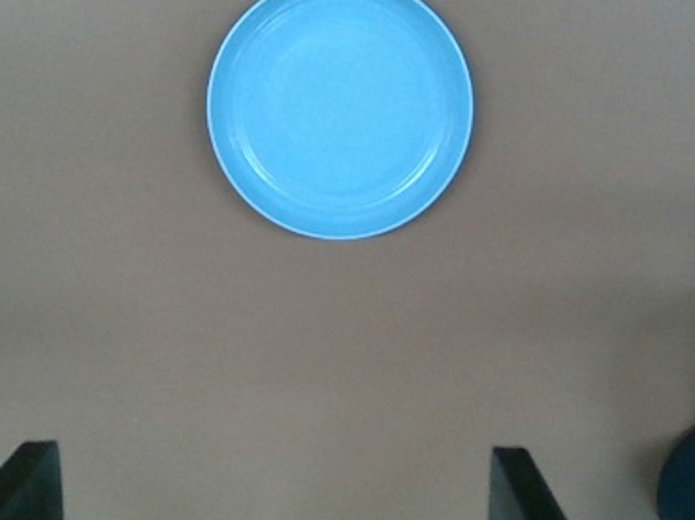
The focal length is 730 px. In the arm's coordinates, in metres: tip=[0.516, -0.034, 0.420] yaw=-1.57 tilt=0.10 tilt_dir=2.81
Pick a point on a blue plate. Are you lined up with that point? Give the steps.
Blue plate: pixel (339, 83)
Spot straight below the gripper: (328, 165)
Error right in the picture: about 0.010 m
Error up in the picture: about 0.063 m
Picture right, in the arm's axes = (cos(yaw), sin(yaw)) = (cos(-1.57), sin(-1.57)) = (0.001, -1.000)
Picture up, in the arm's axes = (-sin(yaw), cos(yaw)) = (1.000, 0.001)
Move = error right * picture right + error up * picture up = 0.010 * (0.001, -1.000) + 0.063 * (1.000, 0.001) = (0.063, -0.010) m
Target = tip + move = (0.516, -0.034) + (0.063, -0.010) = (0.579, -0.044) m
Distance to move = sqrt(0.063^2 + (-0.010)^2) = 0.064 m
Lined up (within 0.02 m)? 0.064 >= 0.02, so no
